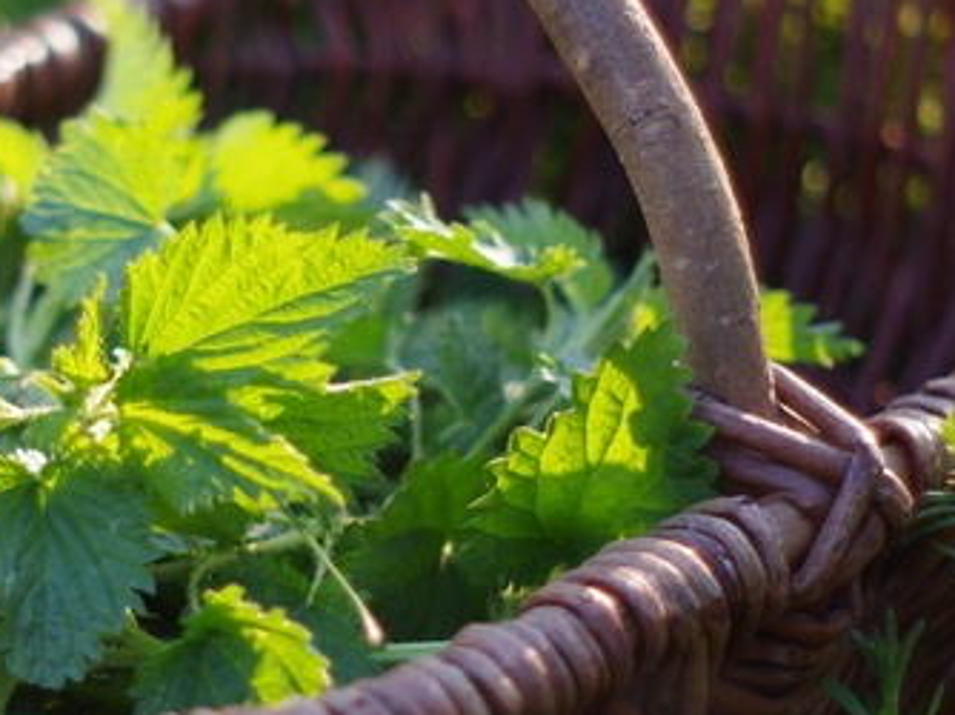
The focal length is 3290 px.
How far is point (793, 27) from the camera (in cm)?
86.5
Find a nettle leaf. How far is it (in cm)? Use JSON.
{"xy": [250, 293], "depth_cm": 62.9}
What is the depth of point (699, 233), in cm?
61.5
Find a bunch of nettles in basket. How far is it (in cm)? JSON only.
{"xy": [90, 430], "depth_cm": 62.9}
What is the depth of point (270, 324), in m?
0.629
